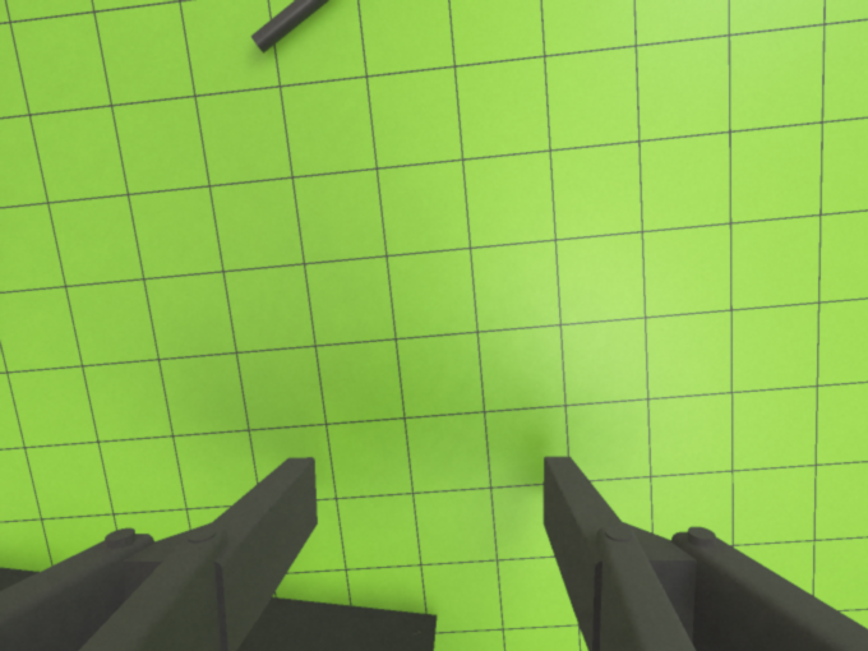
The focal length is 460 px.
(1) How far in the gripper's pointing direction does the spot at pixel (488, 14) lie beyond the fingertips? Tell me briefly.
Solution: That'd be 11 mm.
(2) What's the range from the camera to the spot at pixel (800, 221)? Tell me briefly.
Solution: Roughly 133 mm.
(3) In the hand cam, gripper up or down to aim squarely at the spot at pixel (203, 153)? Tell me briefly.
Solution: Head up to aim at the spot at pixel (203, 153).
